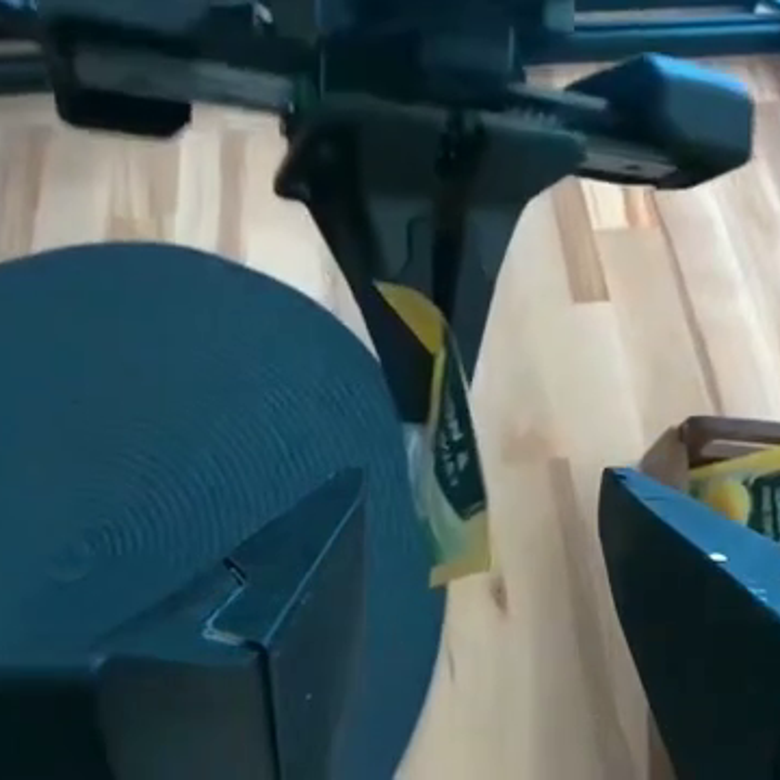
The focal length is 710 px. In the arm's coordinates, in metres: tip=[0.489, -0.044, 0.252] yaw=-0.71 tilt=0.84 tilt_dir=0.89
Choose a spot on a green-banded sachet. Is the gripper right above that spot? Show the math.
Green-banded sachet: pixel (443, 445)
Going straight down, the gripper lands at: (467, 674)
Gap right in the image ≈ -0.010 m
Gap up in the image ≈ 0.030 m
Image right, in the arm's axes = (cos(yaw), sin(yaw)) = (cos(-0.71), sin(-0.71)) = (0.758, -0.652)
Image up, in the arm's axes = (-sin(yaw), cos(yaw)) = (0.652, 0.758)
Move = gap right * image right + gap up * image up = -0.010 * (0.758, -0.652) + 0.030 * (0.652, 0.758) = (0.012, 0.029) m
Target = tip + move = (0.489, -0.044) + (0.012, 0.029) = (0.501, -0.015) m
Distance to move = sqrt(0.012^2 + 0.029^2) = 0.031 m
Lined up (within 0.02 m)? 0.031 >= 0.02, so no
